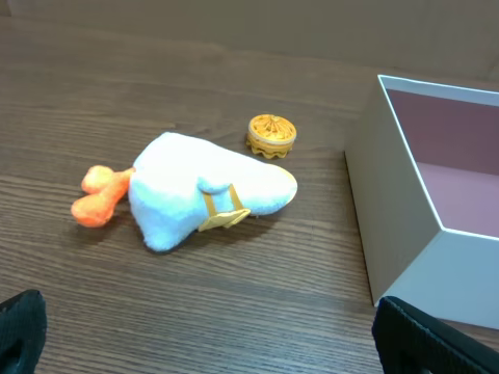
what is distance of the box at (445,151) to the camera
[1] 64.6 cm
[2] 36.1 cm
2
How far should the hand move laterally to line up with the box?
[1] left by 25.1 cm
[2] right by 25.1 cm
2
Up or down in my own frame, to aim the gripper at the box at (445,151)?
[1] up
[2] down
2
